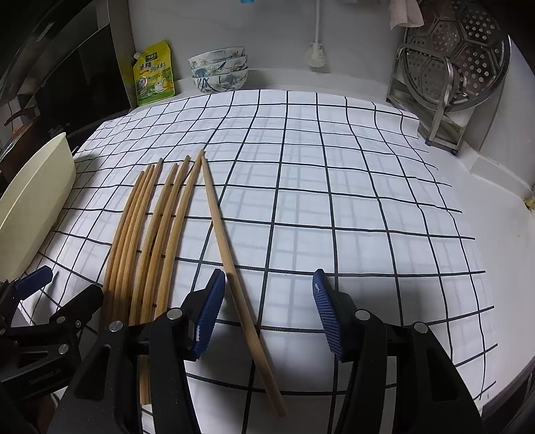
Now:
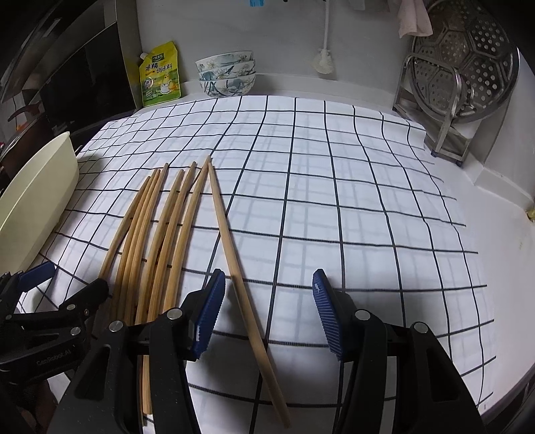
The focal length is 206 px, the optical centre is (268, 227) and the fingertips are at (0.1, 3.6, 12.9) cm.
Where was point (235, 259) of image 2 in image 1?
[227, 247]
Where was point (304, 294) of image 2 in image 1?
[297, 279]
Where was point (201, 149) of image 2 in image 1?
[194, 143]
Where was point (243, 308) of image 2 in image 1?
[235, 296]
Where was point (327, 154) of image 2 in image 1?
[319, 144]
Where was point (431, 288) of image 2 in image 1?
[427, 273]
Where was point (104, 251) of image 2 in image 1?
[101, 245]
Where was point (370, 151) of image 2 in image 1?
[362, 140]
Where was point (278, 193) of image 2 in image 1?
[270, 182]
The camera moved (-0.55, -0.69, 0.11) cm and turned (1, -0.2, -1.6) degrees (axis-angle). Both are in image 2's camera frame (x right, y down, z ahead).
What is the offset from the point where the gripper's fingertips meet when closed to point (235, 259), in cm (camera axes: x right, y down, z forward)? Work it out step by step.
Same point in image 1: (227, 247)
Lens distortion: small
Corrected for the turn = (227, 247) rotated by (-1, 0.2, 1.6) degrees = (227, 249)
Disparity in y = 249 - 259 = -10 px
Pixels from centre = 249 - 227 = 22 px
Depth = (focal length * move down - pixels from centre * move ahead) / disparity = (206 * (-0.69) - 22 * 0.11) / (-10) = (-142.14 - 2.42) / (-10) = -144.56 / (-10) = 14.5 cm
Right of the camera = (x - centre x) * depth / focal length = (235 - 268) * 14.5 / 206 = -2.3 cm
Down from the camera = (y - centre y) * depth / focal length = (259 - 227) * 14.5 / 206 = 2.3 cm
From the fingertips = (right, down, depth) - fingertips = (-2.3, 2.3, 14.5) - (0.1, 3.6, 12.9) = (-2.4, -1.3, 1.6) cm
Between the fingers? no
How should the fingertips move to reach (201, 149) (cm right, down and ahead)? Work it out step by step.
Same point in image 1: (194, 143)
Lens distortion: too large to triangulate
Estimated depth ≈ 23.3 cm
Right of the camera ≈ -8.4 cm
Down from the camera ≈ -9.8 cm
From the fingertips = (right, down, depth) - fingertips = (-8.4, -9.8, 23.3) - (0.1, 3.6, 12.9) = (-8.5, -13.4, 10.4) cm
Between the fingers? no
